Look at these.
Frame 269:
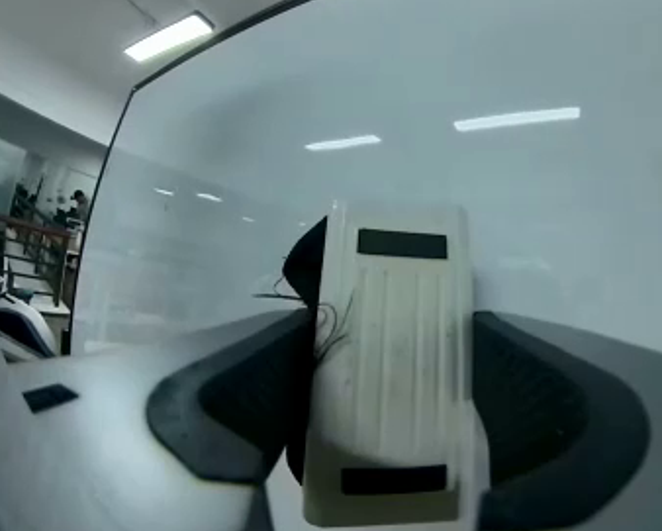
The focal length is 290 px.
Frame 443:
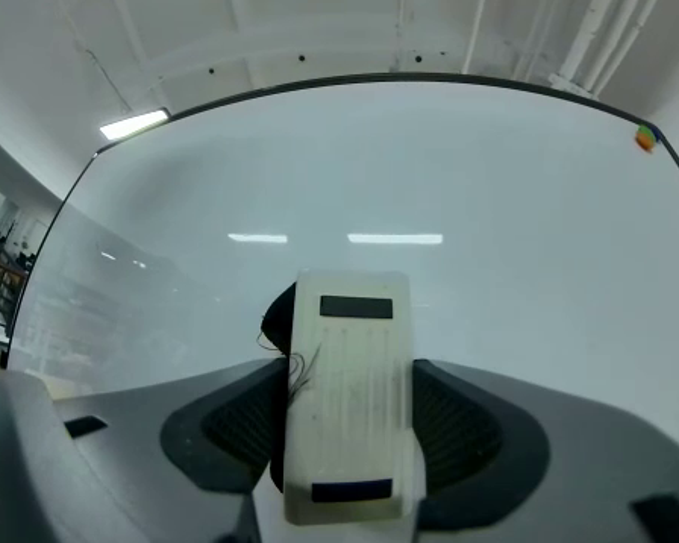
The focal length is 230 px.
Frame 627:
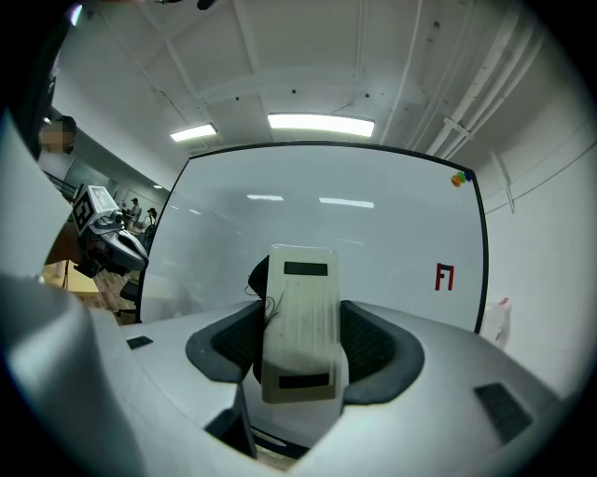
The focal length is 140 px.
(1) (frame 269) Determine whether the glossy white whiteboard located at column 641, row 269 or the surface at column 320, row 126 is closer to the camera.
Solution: That's the glossy white whiteboard located at column 641, row 269.
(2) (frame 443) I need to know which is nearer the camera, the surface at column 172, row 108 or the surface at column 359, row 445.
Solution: That would be the surface at column 359, row 445.
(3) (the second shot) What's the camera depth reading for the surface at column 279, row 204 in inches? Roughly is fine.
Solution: I'd say 7 in.
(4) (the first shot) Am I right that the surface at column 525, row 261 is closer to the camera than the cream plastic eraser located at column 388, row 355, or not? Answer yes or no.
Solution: no
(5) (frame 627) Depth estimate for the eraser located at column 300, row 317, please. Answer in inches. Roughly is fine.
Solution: The camera is 3 in from the eraser located at column 300, row 317.
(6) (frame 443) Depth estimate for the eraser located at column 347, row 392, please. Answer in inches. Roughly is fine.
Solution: Close to 4 in.
